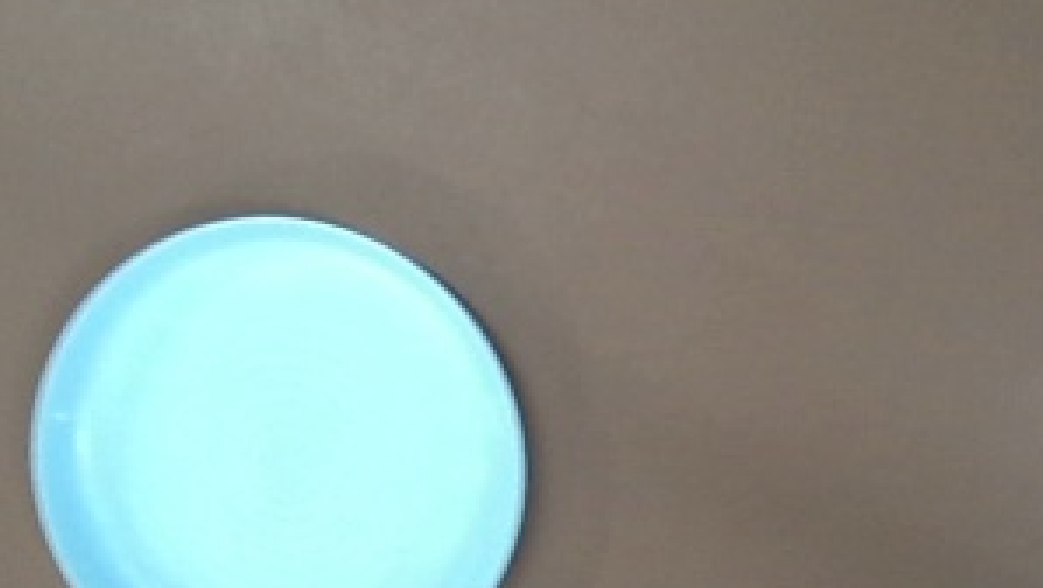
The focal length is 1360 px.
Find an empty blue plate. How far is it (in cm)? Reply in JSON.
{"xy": [278, 460], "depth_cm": 51.7}
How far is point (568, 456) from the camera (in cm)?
51.5
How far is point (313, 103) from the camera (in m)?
0.500
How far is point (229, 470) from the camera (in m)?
0.519
